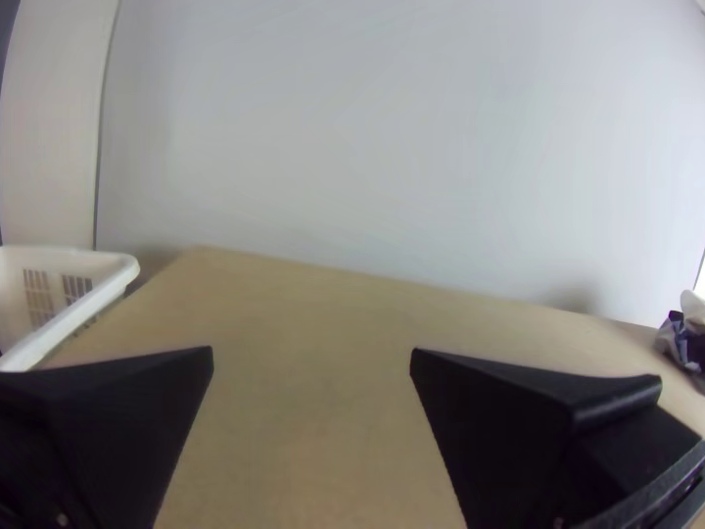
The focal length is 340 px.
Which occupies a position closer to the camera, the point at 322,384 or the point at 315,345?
the point at 322,384

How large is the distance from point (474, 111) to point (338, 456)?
62.5 cm

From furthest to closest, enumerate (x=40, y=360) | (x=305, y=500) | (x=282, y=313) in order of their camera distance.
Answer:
1. (x=282, y=313)
2. (x=40, y=360)
3. (x=305, y=500)

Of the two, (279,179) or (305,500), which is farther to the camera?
(279,179)

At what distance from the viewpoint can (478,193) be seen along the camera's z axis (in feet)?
2.12

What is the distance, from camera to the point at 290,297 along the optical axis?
0.41 metres

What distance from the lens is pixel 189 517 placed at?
0.438ft

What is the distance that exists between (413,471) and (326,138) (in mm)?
564

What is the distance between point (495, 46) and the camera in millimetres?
531

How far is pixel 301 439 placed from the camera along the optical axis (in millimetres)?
214

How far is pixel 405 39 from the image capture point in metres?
0.54

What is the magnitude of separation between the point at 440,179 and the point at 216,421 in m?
0.58

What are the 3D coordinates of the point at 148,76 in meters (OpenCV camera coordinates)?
(-0.427, -0.415, 0.550)

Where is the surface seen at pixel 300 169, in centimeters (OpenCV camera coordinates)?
(-9.8, -18.3, 62.9)

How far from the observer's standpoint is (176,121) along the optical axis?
589 mm

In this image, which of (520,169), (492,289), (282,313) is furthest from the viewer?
(492,289)

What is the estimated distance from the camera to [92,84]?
55.0cm

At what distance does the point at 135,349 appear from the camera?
0.819ft

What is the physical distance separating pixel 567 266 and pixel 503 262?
19.0cm

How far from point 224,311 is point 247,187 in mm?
367

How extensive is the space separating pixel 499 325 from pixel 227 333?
1.196ft

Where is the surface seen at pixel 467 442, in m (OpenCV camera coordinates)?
(0.029, 0.042, 0.070)
